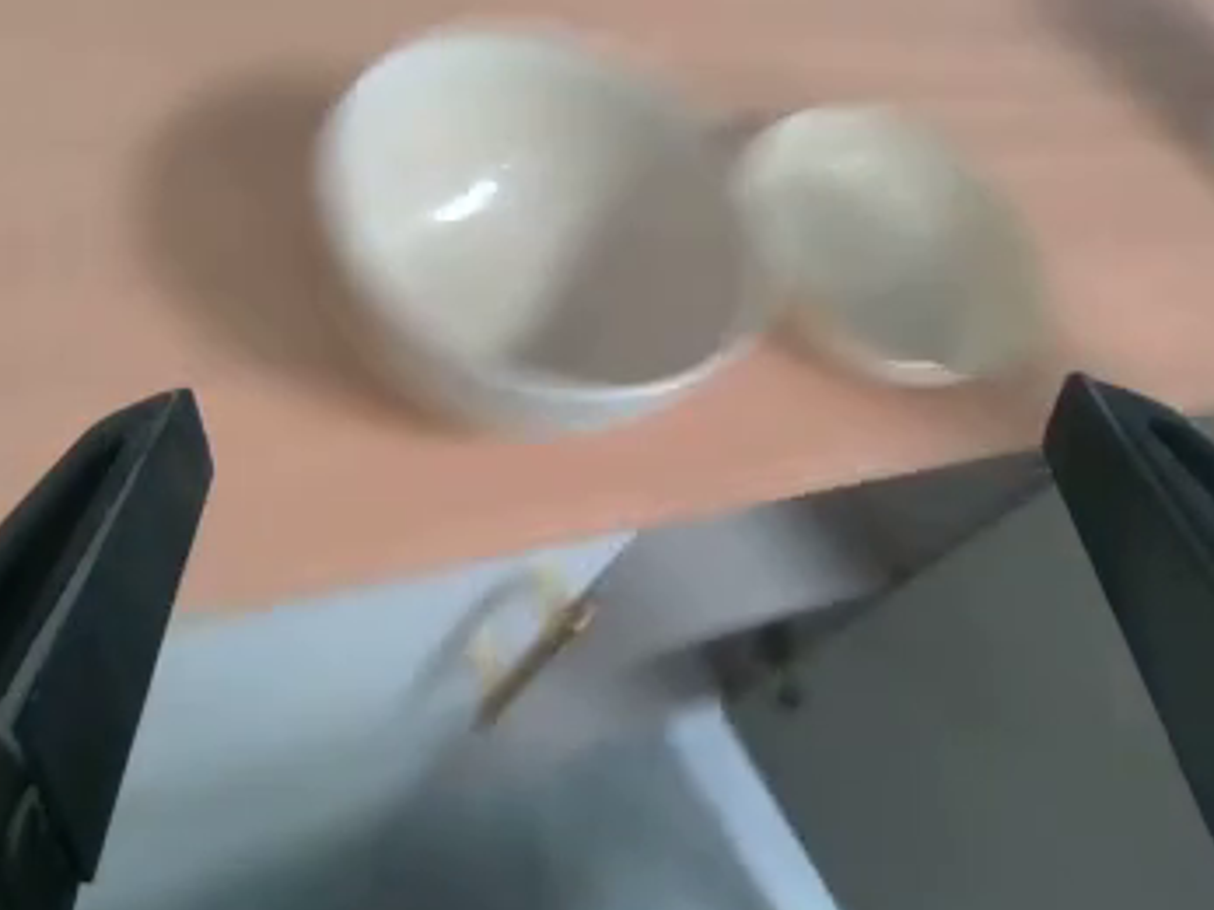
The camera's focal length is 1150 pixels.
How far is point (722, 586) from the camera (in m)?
0.782
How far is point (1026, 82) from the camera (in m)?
0.583
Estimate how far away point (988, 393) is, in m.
0.474
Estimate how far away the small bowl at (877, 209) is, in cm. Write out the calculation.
Real span ≈ 13.3 cm
Edges: (828, 106), (959, 381)
Span in the image = √((959 − 828)² + (381 − 106)²) = 305 px
Distance = focal length × real span ÷ span in the image = 1150 × 13.3 ÷ 305 = 50.1 cm
